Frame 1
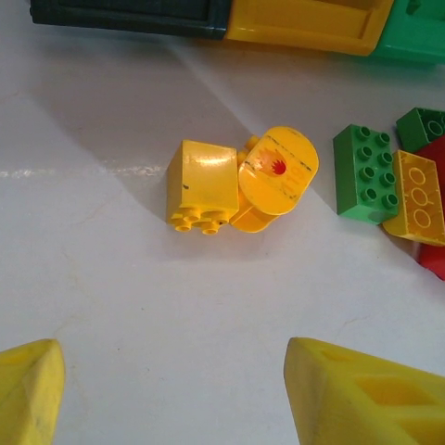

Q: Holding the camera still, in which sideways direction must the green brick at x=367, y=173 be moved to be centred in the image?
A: Left
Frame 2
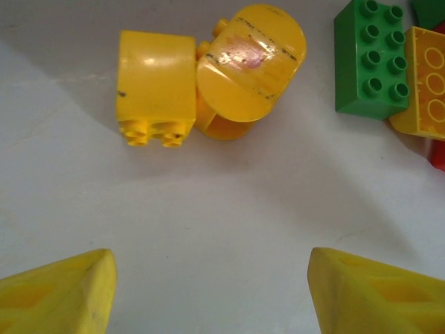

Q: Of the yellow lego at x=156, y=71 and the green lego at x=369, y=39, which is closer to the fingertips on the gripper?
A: The yellow lego
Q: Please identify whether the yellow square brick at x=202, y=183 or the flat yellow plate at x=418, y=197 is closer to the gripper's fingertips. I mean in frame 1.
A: The yellow square brick
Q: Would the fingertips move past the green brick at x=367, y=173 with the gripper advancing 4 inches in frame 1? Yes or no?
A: No
